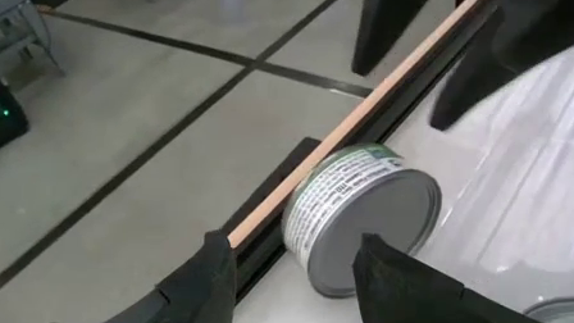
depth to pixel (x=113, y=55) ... 274 cm
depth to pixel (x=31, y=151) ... 210 cm
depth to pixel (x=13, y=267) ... 152 cm
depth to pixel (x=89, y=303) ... 133 cm
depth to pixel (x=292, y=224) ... 22 cm
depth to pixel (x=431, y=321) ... 7 cm
